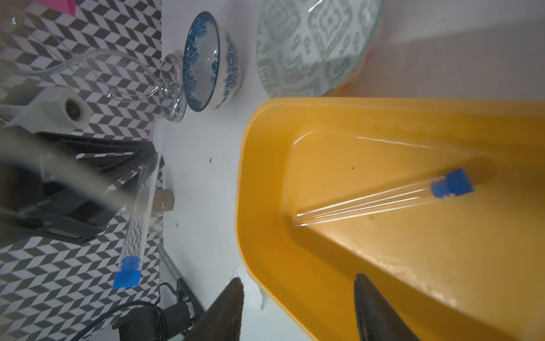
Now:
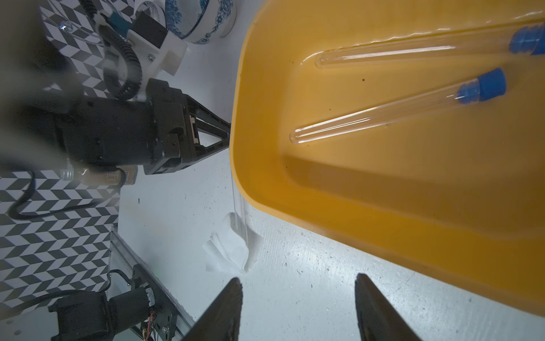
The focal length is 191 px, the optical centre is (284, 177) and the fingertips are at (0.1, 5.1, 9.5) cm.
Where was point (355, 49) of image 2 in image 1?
[344, 139]
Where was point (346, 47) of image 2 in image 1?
[338, 135]
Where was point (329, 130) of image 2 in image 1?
[324, 216]
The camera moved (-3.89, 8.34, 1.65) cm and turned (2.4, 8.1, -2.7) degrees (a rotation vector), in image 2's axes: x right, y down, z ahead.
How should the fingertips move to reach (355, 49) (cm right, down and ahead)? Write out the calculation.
In image 1: (344, 139)
Lens distortion: small
Without the rotation = (344, 139) rotated by (-2.4, -8.1, 2.7) degrees = (317, 151)
Shift in y = 151 - 49 = 102 px
Pixels from centre = 151 - 177 = -26 px
Depth = (focal length × move down - pixels from centre × move ahead) / shift = (191 × 8.34 - (-26) × 1.65) / 102 = (1592.94 - (-42.9)) / 102 = 1635.84 / 102 = 16.0 cm
Right of the camera ≈ 5.9 cm
Down from the camera ≈ -10.0 cm
Offset = (right, down, depth) - fingertips = (5.9, -10.0, 16.0) - (0.1, 5.1, 9.5) = (5.8, -15.1, 6.5) cm
If I closed now, would that point be between the fingertips? no
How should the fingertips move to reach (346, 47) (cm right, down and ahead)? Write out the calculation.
In image 1: (338, 135)
Lens distortion: small
Without the rotation = (338, 135) rotated by (-2.4, -8.1, 2.7) degrees = (311, 146)
Shift in y = 146 - 47 = 99 px
Pixels from centre = 146 - 177 = -31 px
Depth = (focal length × move down - pixels from centre × move ahead) / shift = (191 × 8.34 - (-31) × 1.65) / 99 = (1592.94 - (-51.15)) / 99 = 1644.09 / 99 = 16.6 cm
Right of the camera ≈ 5.3 cm
Down from the camera ≈ -10.6 cm
Offset = (right, down, depth) - fingertips = (5.3, -10.6, 16.6) - (0.1, 5.1, 9.5) = (5.2, -15.7, 7.1) cm
If I closed now, would that point be between the fingertips? no
